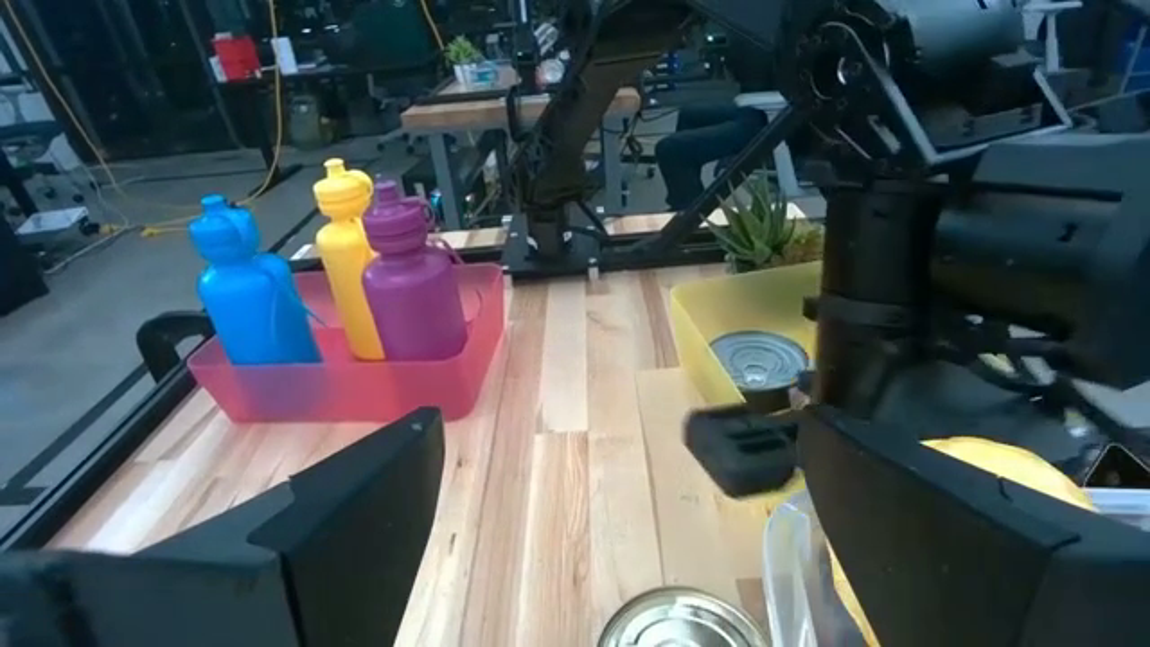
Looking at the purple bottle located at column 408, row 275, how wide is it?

Roughly 6.9cm.

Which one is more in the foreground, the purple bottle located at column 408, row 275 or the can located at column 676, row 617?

The can.

